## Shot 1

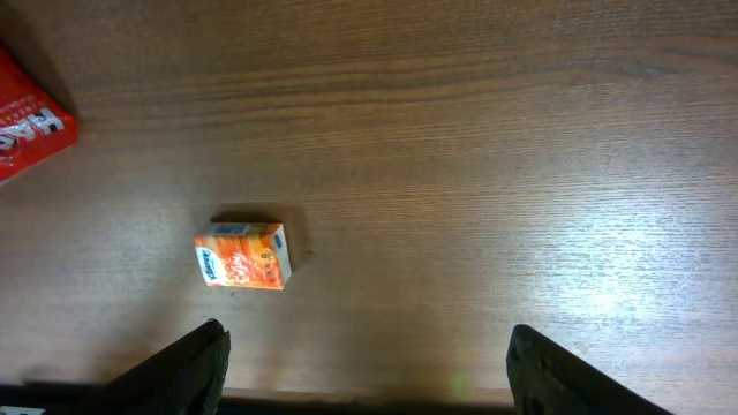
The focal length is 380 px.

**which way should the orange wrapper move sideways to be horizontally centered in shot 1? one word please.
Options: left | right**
right

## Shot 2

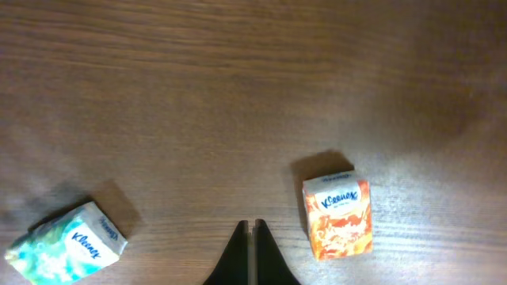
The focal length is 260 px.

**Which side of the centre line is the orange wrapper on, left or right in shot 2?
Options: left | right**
right

